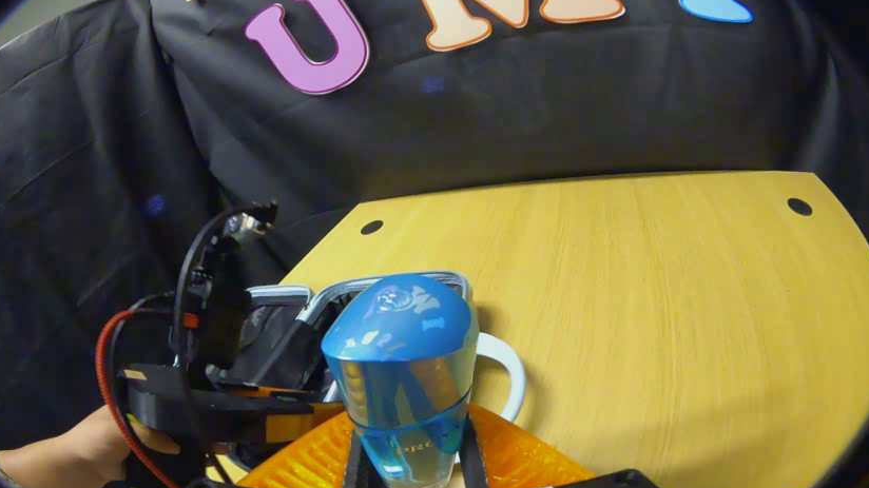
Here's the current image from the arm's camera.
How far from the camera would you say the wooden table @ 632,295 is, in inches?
about 14.2 in
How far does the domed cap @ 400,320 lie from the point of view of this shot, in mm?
about 83 mm
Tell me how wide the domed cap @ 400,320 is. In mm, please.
about 36 mm
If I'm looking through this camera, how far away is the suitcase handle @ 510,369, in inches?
about 11.6 in
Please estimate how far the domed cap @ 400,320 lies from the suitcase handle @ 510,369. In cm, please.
about 25.0 cm
